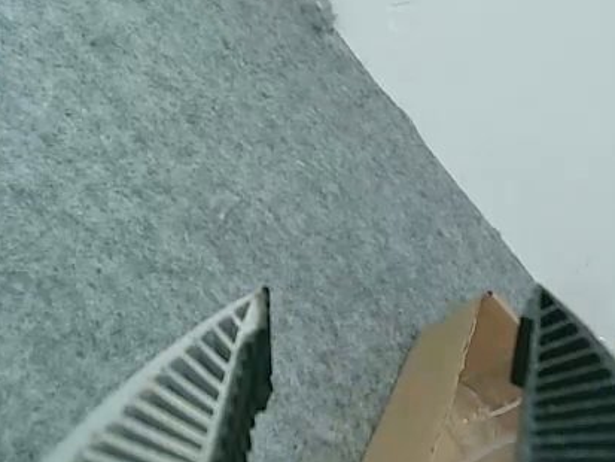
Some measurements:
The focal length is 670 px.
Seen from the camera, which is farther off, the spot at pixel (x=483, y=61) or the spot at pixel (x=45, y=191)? the spot at pixel (x=483, y=61)
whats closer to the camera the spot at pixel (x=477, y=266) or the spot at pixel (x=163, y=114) the spot at pixel (x=163, y=114)
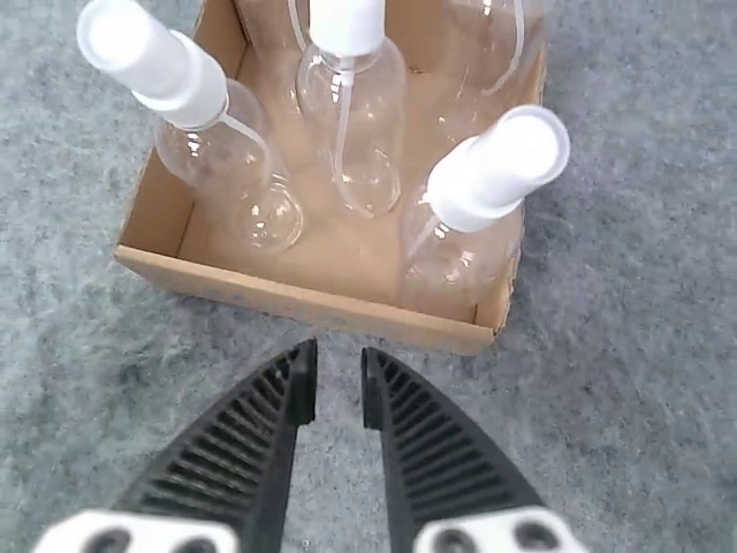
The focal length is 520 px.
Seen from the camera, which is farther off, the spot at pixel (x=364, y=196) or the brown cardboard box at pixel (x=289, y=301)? the spot at pixel (x=364, y=196)
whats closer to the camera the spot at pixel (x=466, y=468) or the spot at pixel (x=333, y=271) the spot at pixel (x=466, y=468)
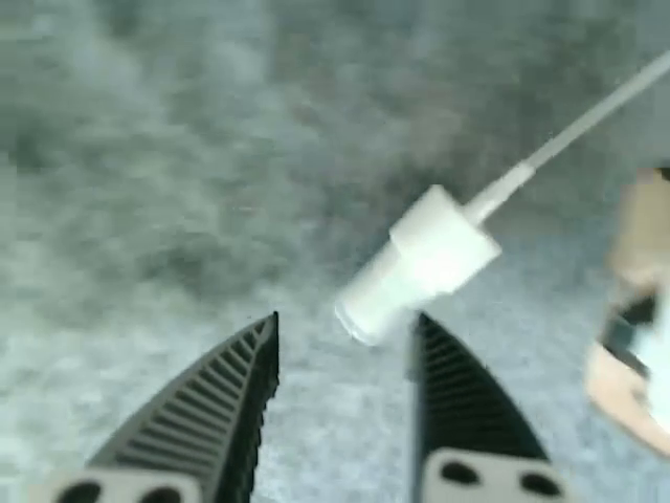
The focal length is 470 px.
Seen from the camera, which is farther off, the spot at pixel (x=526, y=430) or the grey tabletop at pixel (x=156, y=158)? the grey tabletop at pixel (x=156, y=158)
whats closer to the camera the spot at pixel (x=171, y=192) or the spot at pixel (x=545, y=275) the spot at pixel (x=171, y=192)
